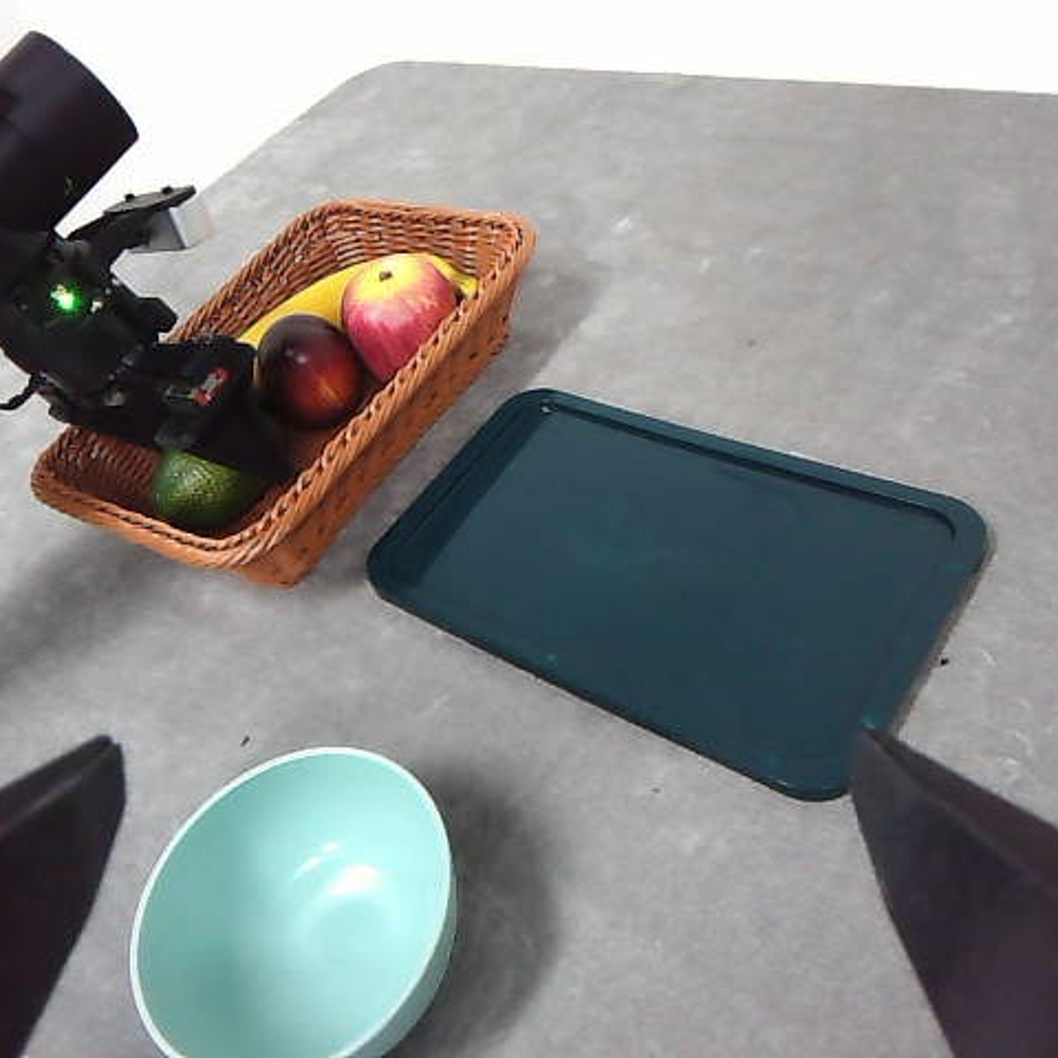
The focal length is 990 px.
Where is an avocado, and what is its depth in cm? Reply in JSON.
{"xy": [206, 488], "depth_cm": 54.3}
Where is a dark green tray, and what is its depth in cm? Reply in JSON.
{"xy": [679, 574], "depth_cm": 47.0}
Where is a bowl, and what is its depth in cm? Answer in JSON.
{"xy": [294, 915], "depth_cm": 40.1}
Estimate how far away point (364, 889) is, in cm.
40.1
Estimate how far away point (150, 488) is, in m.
0.618
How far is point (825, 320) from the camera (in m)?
0.571
